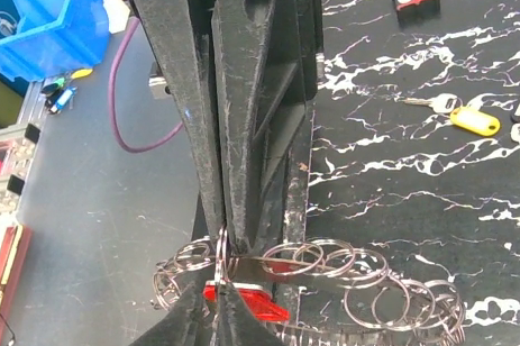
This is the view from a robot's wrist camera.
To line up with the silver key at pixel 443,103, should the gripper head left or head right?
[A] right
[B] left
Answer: [A] right
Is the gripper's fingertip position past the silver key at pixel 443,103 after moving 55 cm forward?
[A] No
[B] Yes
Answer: [B] Yes
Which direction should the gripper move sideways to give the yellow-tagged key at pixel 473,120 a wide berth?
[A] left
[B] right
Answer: [A] left
